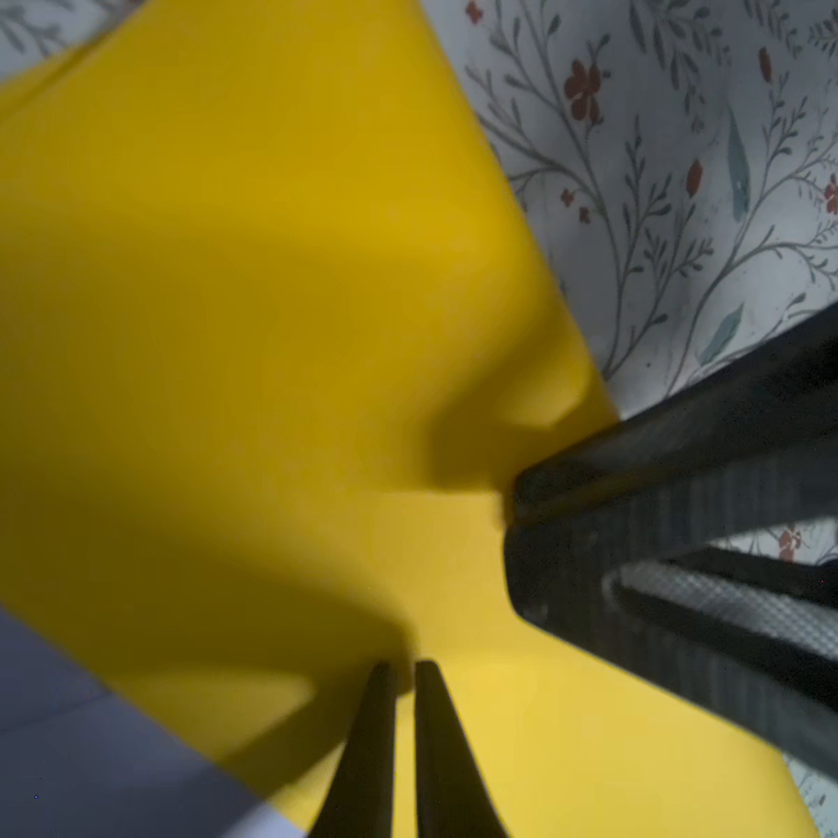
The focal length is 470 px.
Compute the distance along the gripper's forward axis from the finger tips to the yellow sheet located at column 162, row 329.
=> 0.6 cm
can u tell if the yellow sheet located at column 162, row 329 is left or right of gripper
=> left
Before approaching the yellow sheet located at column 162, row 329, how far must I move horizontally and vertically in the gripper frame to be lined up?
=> 3.6 cm to the left, 6.7 cm up
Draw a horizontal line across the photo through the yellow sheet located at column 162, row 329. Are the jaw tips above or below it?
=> below
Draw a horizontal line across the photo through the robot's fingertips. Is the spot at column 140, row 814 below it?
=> yes
